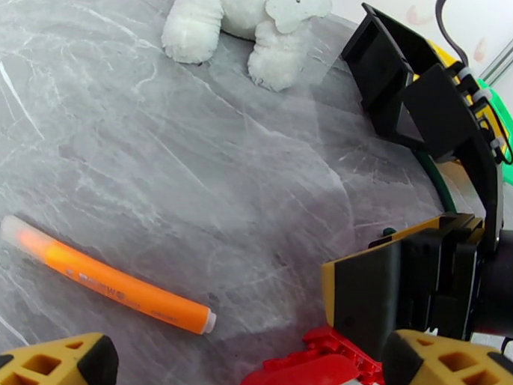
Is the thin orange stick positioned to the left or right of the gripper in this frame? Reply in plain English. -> Going by the photo, left.
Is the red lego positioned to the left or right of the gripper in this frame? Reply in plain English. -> Going by the photo, right.
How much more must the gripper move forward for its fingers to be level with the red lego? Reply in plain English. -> Estimated 22 millimetres.
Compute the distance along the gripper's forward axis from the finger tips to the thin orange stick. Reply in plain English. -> Looks like 49 millimetres.
